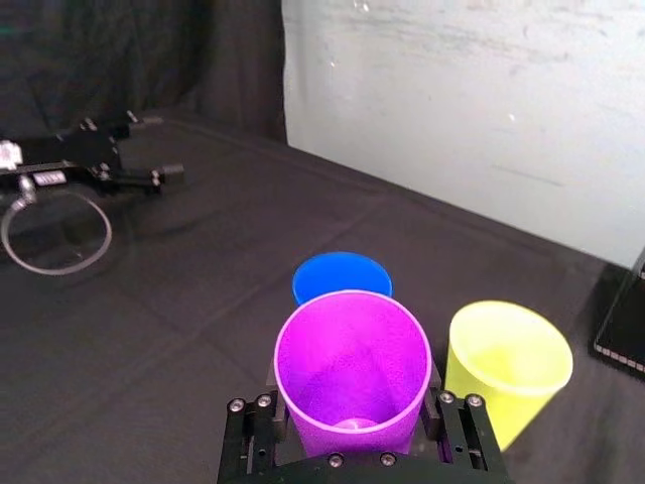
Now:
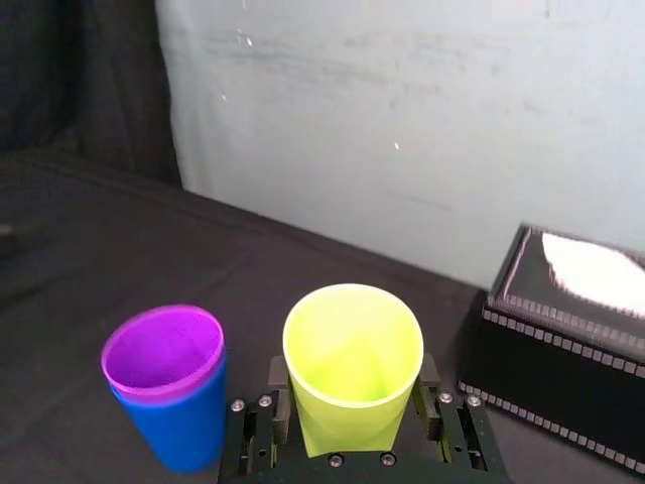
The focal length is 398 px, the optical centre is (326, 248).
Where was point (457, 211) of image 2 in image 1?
[571, 187]
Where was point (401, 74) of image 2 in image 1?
[528, 40]
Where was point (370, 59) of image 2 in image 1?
[494, 25]
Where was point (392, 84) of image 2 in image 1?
[516, 51]
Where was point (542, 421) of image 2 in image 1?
out of view
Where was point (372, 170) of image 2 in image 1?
[481, 142]
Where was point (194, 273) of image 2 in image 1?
[320, 224]
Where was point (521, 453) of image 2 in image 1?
out of view
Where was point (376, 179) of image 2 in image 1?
[484, 151]
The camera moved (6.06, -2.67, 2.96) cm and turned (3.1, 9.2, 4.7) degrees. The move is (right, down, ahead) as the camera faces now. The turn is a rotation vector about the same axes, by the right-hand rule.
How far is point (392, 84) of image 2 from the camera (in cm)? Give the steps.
Match in image 1: (516, 51)
Lens distortion: small
Corrected for the turn = (516, 51) rotated by (-3.1, -9.2, -4.7) degrees = (425, 76)
Parallax in x = 425 − 392 = 33 px
Pixels from centre = 425 − 326 = 99 px
Depth = (focal length × move right − pixels from centre × move ahead) ÷ parallax = (398 × 6.06 − 99 × 2.96) ÷ 33 = (2411.88 − 293.04) ÷ 33 = 2118.84 ÷ 33 = 64.2 cm
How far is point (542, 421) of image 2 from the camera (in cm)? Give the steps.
Match in image 1: out of view, so can't triangulate
Depth ≈ 27.7 cm
